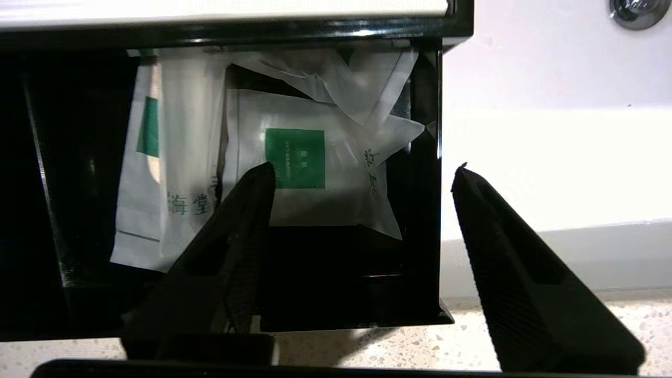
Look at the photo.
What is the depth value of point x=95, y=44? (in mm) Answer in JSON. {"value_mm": 118}
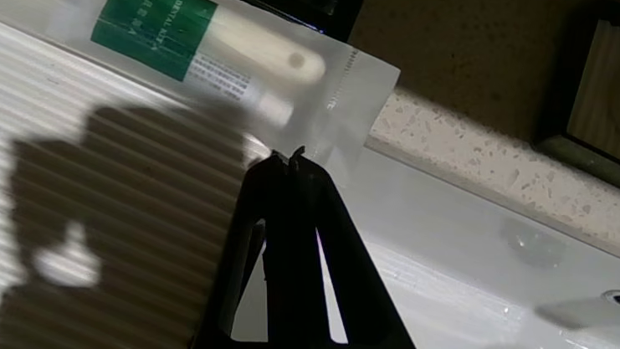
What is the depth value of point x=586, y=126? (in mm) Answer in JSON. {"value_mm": 262}
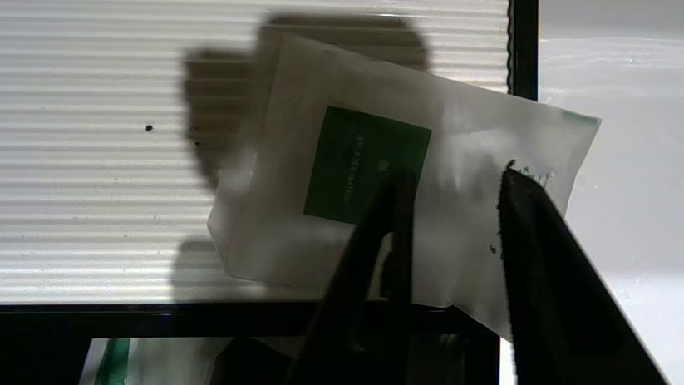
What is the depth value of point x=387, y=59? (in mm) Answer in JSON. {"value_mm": 163}
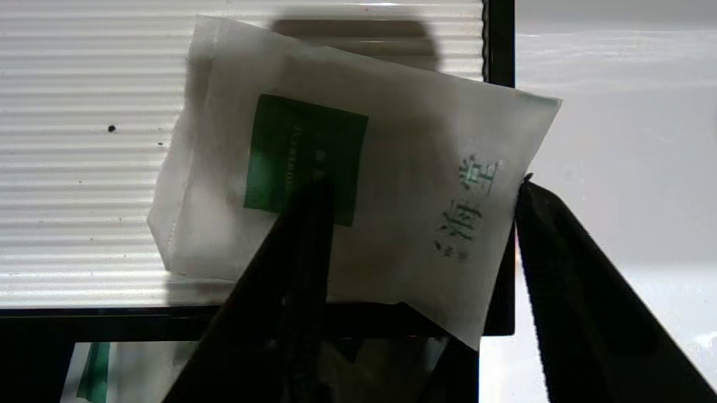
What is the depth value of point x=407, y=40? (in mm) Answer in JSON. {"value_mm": 147}
